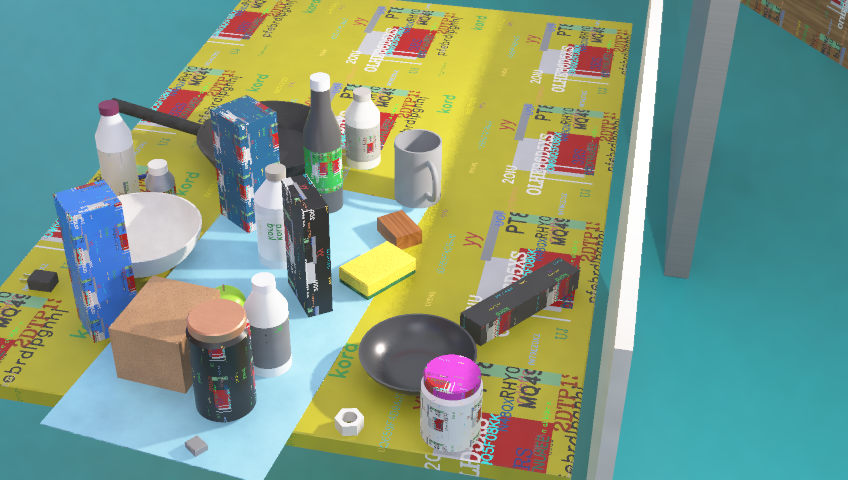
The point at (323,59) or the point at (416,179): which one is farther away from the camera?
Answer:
point at (323,59)
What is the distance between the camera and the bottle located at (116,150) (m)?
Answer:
1.78
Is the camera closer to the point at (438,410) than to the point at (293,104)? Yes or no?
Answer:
yes
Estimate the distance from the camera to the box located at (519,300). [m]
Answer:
1.60
